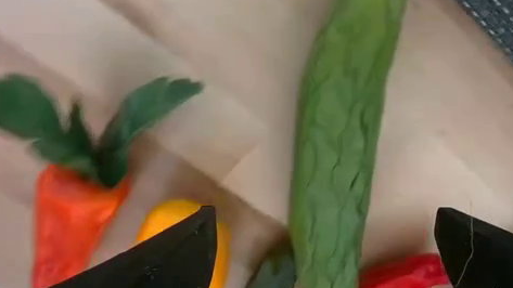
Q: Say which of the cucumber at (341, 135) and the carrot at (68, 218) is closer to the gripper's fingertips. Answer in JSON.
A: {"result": "cucumber"}
